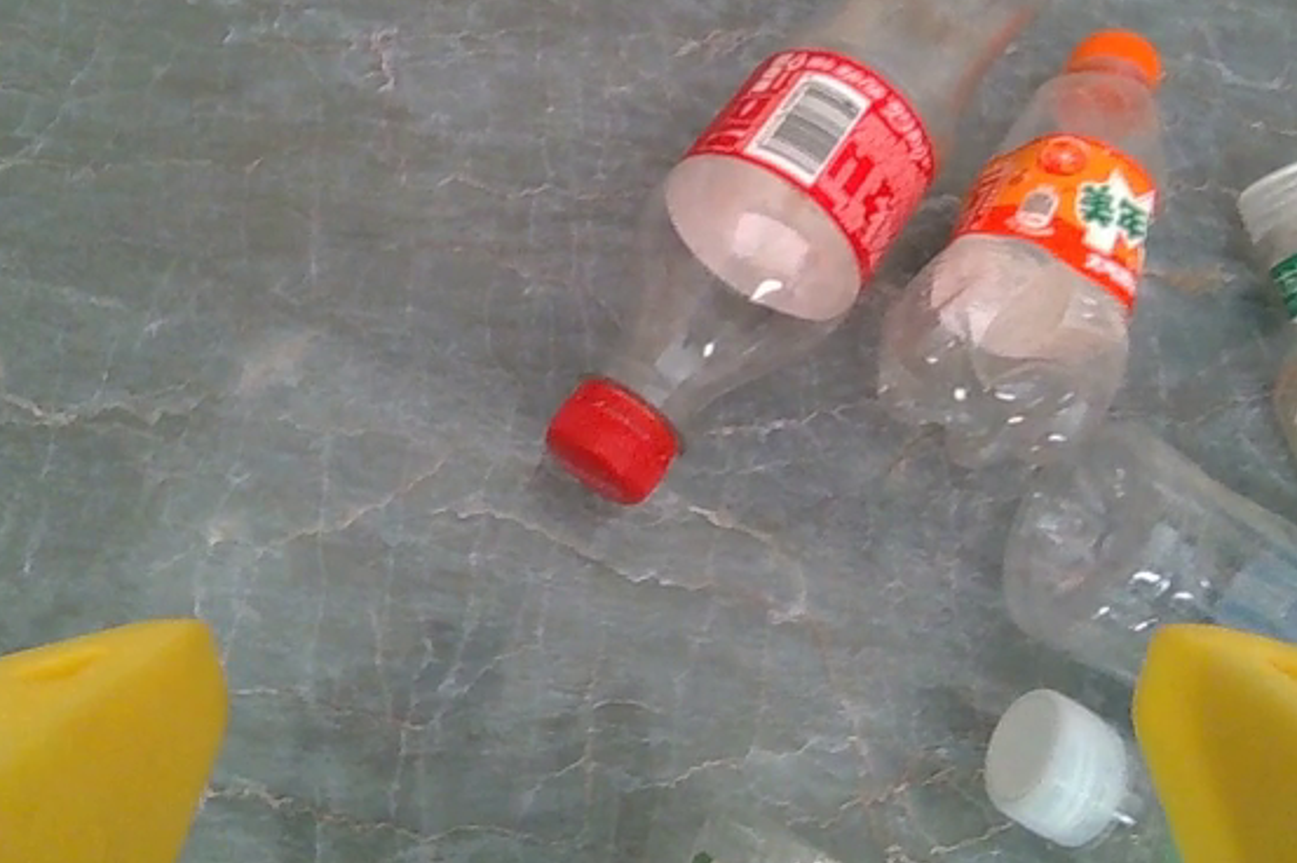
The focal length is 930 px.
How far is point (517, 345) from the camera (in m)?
0.263
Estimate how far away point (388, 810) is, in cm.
21.7
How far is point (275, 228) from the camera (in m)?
0.259
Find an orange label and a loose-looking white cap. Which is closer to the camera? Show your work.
Orange label: at (1065, 193), depth ~ 25.3 cm
Loose-looking white cap: at (1056, 758), depth ~ 21.4 cm
Depths: 21.4 < 25.3
Answer: loose-looking white cap
